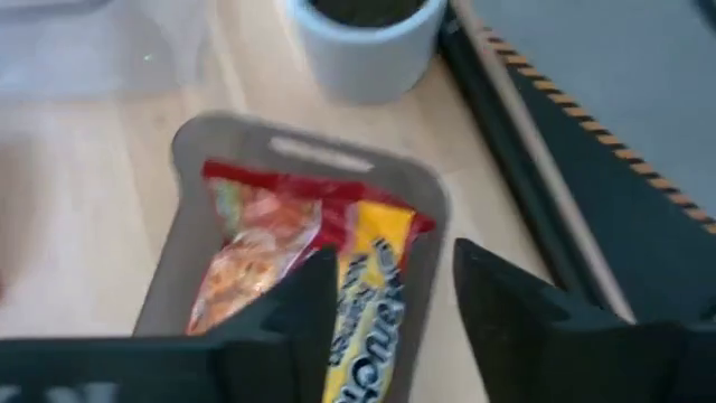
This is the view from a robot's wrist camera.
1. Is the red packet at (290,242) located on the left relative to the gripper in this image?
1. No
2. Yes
2
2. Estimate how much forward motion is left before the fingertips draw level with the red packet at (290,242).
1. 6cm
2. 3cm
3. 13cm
1
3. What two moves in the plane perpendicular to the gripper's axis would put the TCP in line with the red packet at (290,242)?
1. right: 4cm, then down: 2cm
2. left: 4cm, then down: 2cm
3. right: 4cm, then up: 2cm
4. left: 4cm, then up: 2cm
2
